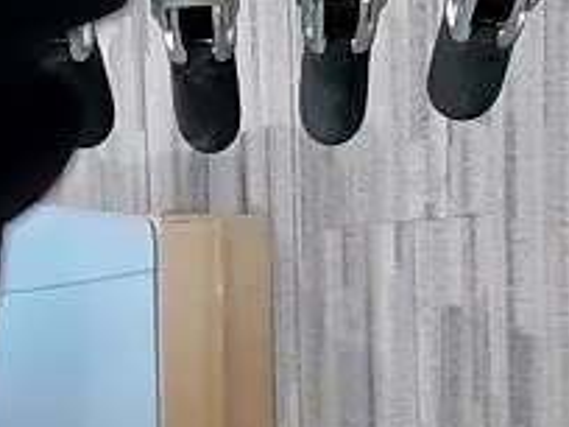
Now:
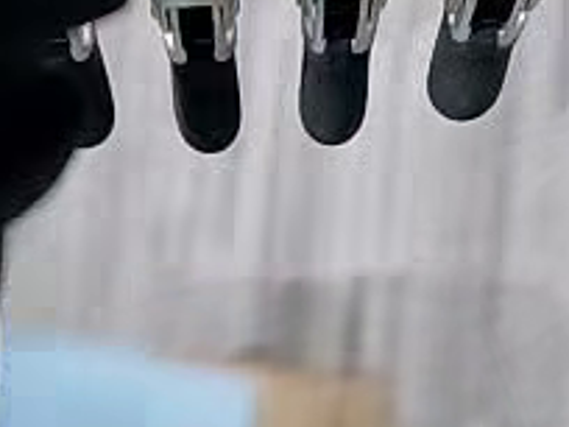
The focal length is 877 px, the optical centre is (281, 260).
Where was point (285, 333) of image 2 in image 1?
[197, 191]
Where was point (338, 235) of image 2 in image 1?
hidden
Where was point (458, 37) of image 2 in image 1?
on the gripper
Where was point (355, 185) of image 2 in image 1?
hidden
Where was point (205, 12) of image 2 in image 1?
on the gripper
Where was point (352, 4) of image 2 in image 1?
on the gripper
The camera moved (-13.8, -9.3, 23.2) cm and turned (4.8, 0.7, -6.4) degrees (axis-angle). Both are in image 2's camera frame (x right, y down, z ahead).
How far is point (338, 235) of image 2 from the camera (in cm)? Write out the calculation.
In image 1: hidden, so can't triangulate
Estimated depth ≈ 96.6 cm
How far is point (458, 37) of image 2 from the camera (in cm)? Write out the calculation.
In image 1: it moves with the camera, so can't triangulate
Estimated depth ≈ 15.4 cm
